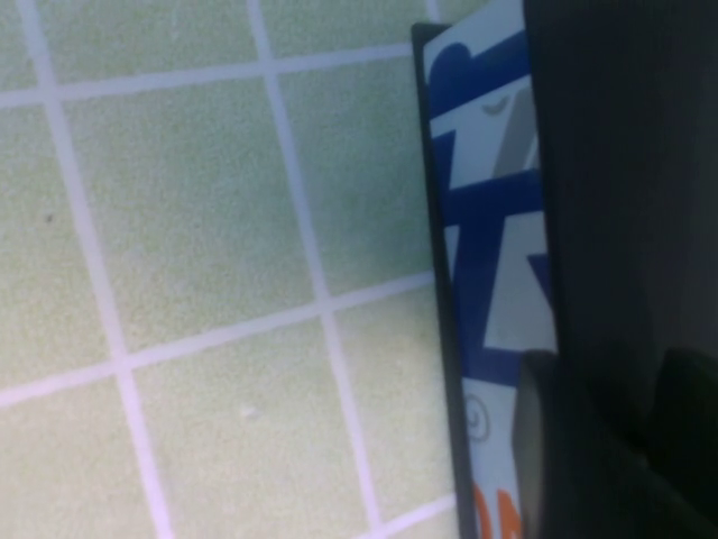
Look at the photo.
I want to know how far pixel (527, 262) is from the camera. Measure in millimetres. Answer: 115mm.
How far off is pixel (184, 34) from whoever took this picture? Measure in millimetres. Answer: 124mm.
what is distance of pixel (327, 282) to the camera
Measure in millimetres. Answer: 134mm.
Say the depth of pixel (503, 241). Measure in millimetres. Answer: 120mm.
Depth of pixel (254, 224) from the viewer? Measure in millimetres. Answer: 128mm.
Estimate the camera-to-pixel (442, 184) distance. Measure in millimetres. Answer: 139mm.
